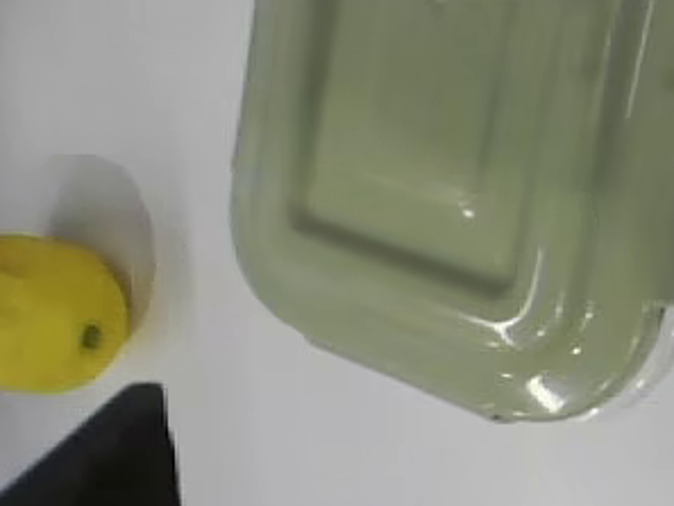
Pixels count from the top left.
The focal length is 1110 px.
Query: The spot at pixel column 536, row 470 is how far from the camera?
a. 15.1 in b. 10.2 in c. 6.9 in d. 4.6 in
Result: b.
Query: The spot at pixel column 321, row 200 and the spot at pixel column 191, row 71: which of them is farther from the lens?
a. the spot at pixel column 321, row 200 b. the spot at pixel column 191, row 71
Result: b.
Query: whats closer to the camera the spot at pixel column 332, row 359 or the spot at pixel column 470, row 148
a. the spot at pixel column 470, row 148 b. the spot at pixel column 332, row 359
Result: a.
Query: camera to the spot at pixel column 536, row 194 distance pls
a. 4.4 in b. 7.2 in
Result: b.
Query: i need the depth for the spot at pixel column 554, row 479
a. 17.7 in b. 10.1 in
Result: b.
